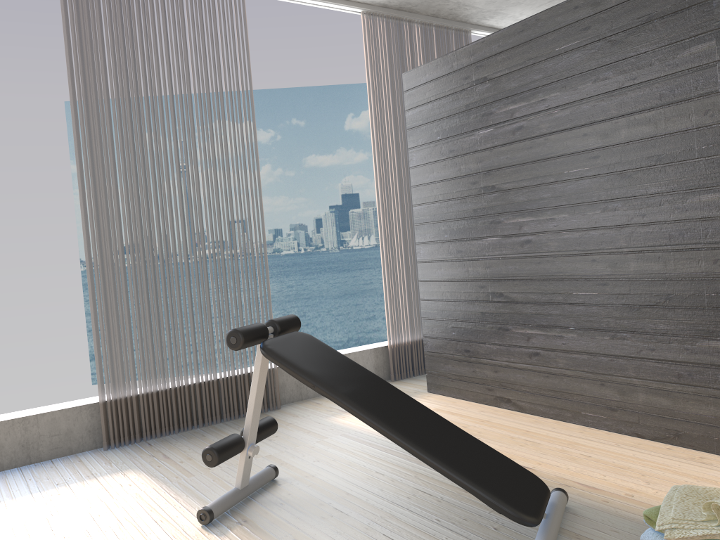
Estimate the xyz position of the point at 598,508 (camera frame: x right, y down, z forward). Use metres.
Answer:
(0.86, 0.86, 2.25)

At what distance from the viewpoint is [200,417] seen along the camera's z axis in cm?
379

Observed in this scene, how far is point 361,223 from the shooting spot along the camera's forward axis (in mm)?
33406

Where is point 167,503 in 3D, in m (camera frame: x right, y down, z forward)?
(-0.81, 0.99, 2.64)

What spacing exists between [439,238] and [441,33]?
1958 mm

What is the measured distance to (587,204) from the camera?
309 centimetres

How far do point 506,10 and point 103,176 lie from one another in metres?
3.28

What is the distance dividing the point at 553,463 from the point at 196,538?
4.99ft

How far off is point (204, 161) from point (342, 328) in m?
29.9

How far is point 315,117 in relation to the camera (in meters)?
33.1

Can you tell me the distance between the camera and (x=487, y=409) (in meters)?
3.67

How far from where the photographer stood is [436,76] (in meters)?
3.88

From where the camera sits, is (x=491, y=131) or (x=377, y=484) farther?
(x=491, y=131)

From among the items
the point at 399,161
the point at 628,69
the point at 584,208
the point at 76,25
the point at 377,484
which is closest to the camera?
the point at 377,484

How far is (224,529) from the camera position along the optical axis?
2338 mm

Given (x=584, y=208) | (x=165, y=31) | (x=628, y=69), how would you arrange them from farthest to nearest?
(x=165, y=31), (x=584, y=208), (x=628, y=69)

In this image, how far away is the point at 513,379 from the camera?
358cm

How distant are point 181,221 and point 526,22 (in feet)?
7.36

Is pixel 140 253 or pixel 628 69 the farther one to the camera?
pixel 140 253

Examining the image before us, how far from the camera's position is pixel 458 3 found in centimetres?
465

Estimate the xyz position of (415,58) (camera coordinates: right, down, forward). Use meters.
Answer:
(0.43, -1.64, 4.81)

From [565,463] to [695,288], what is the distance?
0.94 meters
